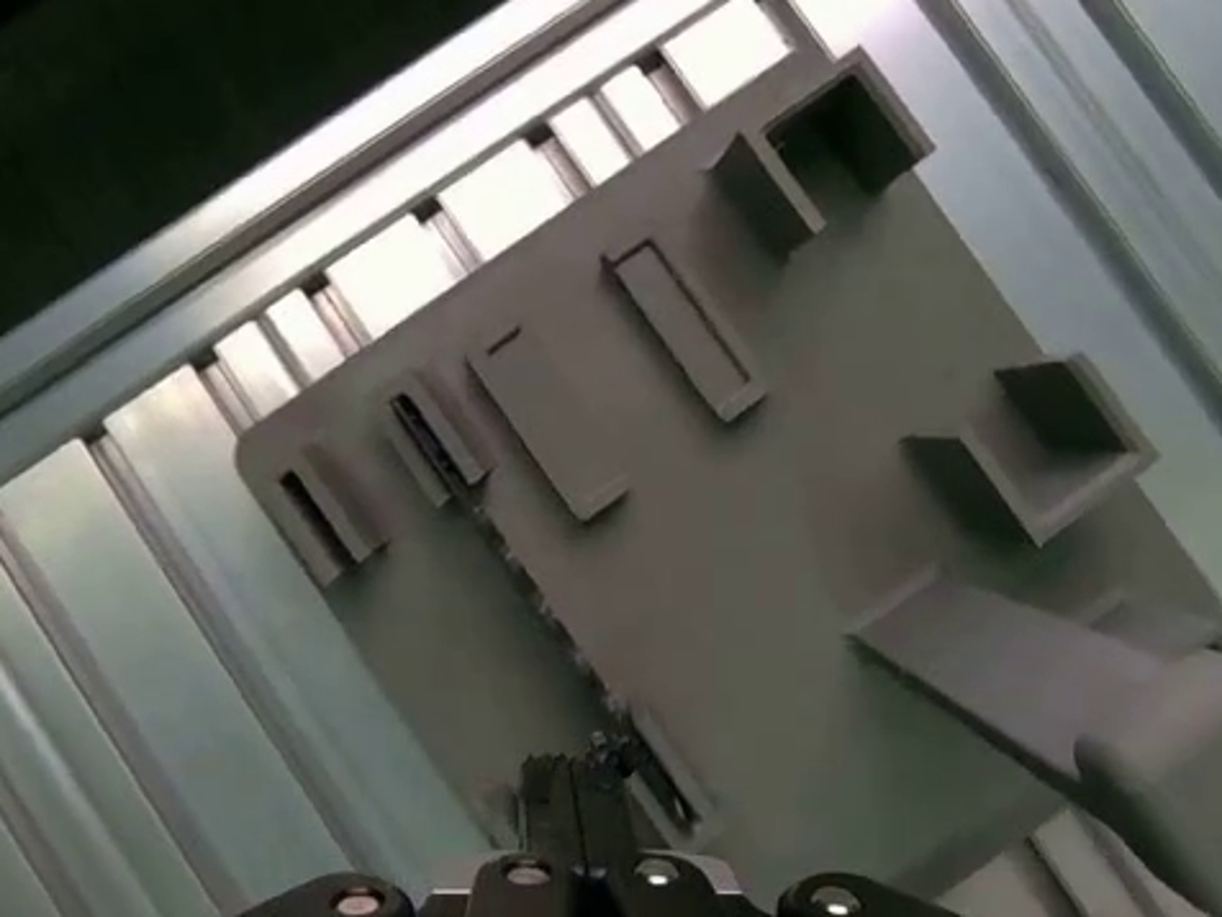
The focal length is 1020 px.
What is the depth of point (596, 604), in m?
0.287
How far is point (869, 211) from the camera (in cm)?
29.0
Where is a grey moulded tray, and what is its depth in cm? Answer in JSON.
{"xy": [614, 489], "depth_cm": 27.8}
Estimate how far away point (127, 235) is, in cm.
113.5
